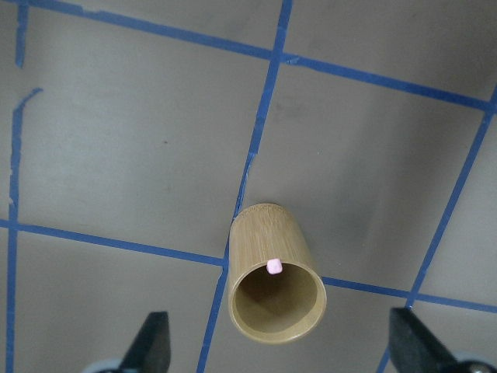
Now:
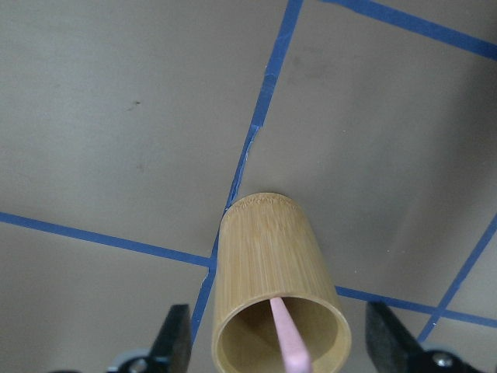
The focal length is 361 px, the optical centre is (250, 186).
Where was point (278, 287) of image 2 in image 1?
[271, 257]
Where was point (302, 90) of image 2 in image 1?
[284, 126]
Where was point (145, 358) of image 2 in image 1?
on the gripper
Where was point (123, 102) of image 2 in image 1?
[155, 142]
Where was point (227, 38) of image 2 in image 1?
[228, 93]
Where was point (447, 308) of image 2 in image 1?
[419, 291]
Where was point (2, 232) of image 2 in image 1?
[63, 246]
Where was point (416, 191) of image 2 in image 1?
[378, 196]
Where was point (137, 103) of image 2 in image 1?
[166, 142]
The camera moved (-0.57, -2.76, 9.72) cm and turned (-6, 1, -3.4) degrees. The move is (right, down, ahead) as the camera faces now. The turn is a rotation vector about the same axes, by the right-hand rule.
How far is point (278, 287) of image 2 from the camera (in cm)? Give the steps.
Match in image 1: (271, 257)
Lens distortion: small
Corrected for the turn = (271, 257) rotated by (6, -1, 3.4) degrees = (261, 219)
Disparity in y = 219 - 287 = -68 px
Pixels from centre = 219 - 186 = 33 px
Depth = (focal length · move down - pixels from centre · move ahead) / disparity = (361 · (-2.76) - 33 · 9.72) / (-68) = (-996.36 - 320.76) / (-68) = -1317.12 / (-68) = 19.4 cm
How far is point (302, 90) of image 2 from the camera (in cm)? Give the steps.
Match in image 1: (284, 126)
Lens distortion: small
Corrected for the turn = (284, 126) rotated by (6, -1, 3.4) degrees = (283, 88)
Disparity in x = 283 - 302 = -19 px
Pixels from centre = 283 - 250 = 33 px
Depth = (focal length · move right - pixels from centre · move ahead) / disparity = (361 · (-0.57) - 33 · 9.72) / (-19) = (-205.77 - 320.76) / (-19) = -526.53 / (-19) = 27.7 cm
